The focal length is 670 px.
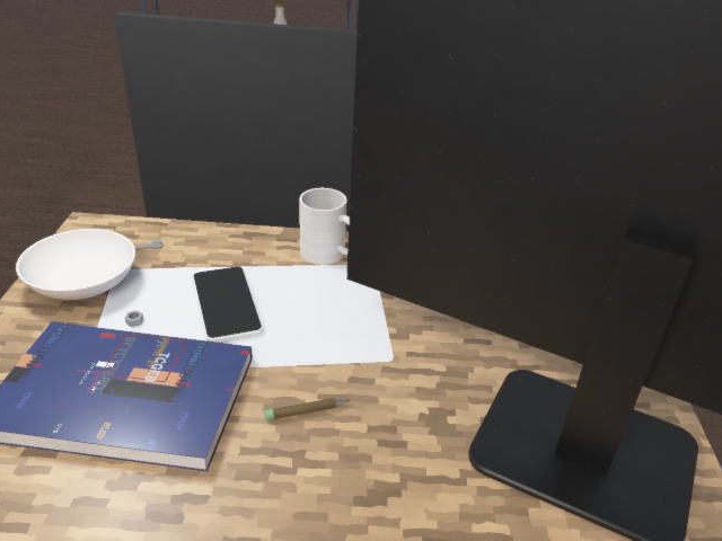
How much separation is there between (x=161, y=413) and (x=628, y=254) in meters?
0.488

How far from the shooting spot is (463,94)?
1.882 ft

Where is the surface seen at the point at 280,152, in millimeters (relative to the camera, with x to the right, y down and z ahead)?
(-160, -234, 1332)

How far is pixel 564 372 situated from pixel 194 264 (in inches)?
20.86

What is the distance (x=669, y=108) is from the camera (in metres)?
0.498

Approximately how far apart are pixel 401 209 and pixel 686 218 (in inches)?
10.31

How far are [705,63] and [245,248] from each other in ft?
2.262

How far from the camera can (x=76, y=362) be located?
763 millimetres

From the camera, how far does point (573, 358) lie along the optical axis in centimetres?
65.4

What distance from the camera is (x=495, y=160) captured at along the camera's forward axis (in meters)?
0.589

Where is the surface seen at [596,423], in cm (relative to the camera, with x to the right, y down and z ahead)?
(23.1, 15.0, 64.6)

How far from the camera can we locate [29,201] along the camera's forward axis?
91.29 inches

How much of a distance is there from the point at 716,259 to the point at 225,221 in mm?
1072

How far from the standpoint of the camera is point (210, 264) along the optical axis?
3.173 feet

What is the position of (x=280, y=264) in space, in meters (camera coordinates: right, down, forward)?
(-0.117, -0.009, 0.975)

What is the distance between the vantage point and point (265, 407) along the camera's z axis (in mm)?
747

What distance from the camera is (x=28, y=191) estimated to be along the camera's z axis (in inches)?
93.49

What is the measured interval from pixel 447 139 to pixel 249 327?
1.238 feet
